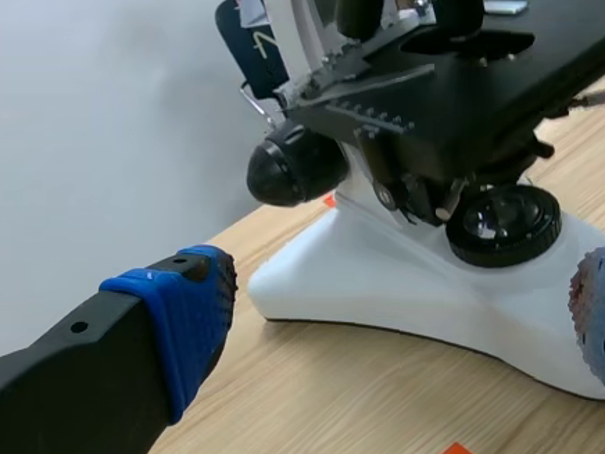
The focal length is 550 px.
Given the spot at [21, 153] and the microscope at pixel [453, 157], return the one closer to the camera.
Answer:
The microscope at pixel [453, 157]
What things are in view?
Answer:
A black and white microscope, a wooden table, a pale wall, small orange-red pieces, and the gripper's fingers, one of them black with a blue tip cover.
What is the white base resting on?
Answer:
The white base is resting on a light wooden table.
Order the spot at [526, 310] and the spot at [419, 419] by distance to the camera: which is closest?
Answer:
The spot at [526, 310]
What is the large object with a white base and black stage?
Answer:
It is a microscope.
